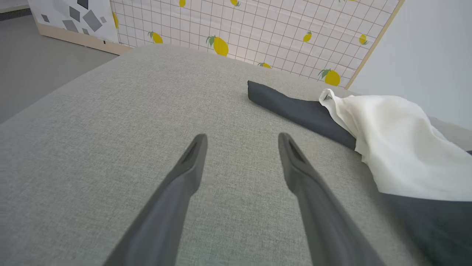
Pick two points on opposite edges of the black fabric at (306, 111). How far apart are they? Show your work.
True size ≈ 16.1 cm
Edges: (247, 84), (347, 131)
Size in the image = sqrt((347 - 247)^2 + (131 - 84)^2) = 110 px
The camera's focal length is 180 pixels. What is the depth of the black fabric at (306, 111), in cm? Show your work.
Depth = focal length * true size / size in the image = 180 * 16.1 / 110 = 26.3 cm
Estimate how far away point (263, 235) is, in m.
0.154
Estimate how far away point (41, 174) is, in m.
0.157
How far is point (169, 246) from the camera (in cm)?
6.0
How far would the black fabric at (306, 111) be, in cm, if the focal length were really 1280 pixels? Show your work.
Depth = focal length * true size / size in the image = 1280 * 16.1 / 110 = 187.3 cm
